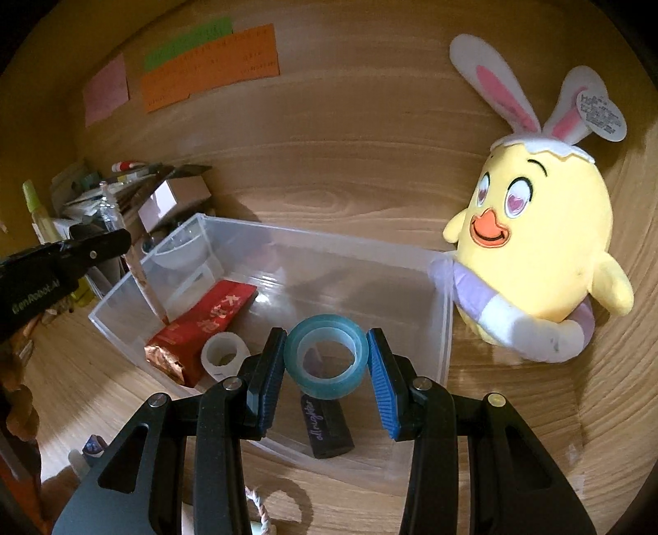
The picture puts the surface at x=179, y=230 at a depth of 9.1 in.
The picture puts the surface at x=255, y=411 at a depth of 2.6 in.
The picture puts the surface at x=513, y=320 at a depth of 4.8 in.
